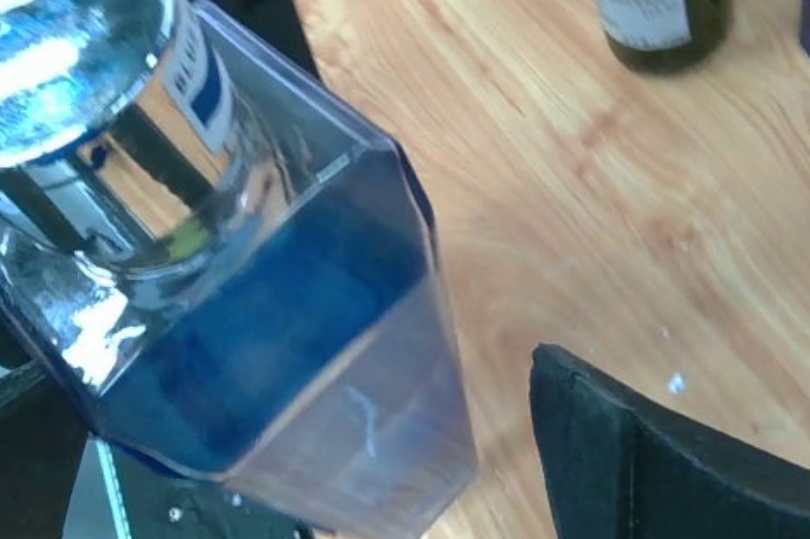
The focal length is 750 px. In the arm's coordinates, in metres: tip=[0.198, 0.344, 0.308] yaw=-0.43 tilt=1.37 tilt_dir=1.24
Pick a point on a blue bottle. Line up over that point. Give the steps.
Blue bottle: at (187, 230)
Going straight down, the gripper lands at: (310, 362)
Error right in the image: about 0.017 m (as if seen from straight overhead; perspective puts the point's pixel left of the landing spot)
Error up in the image: about -0.008 m (as if seen from straight overhead; perspective puts the point's pixel above the landing spot)
Image right, in the arm's axes = (cos(yaw), sin(yaw)) = (cos(-0.43), sin(-0.43)) = (0.909, -0.417)
Image up, in the arm's axes = (-sin(yaw), cos(yaw)) = (0.417, 0.909)
Move = error right * image right + error up * image up = 0.017 * (0.909, -0.417) + (-0.008) * (0.417, 0.909) = (0.012, -0.014) m
New position = tip + move = (0.198, 0.344) + (0.012, -0.014) = (0.210, 0.330) m
Distance to move = sqrt(0.012^2 + (-0.014)^2) = 0.018 m
Lined up to begin with (within 0.02 m)? 0.018 < 0.02, so yes
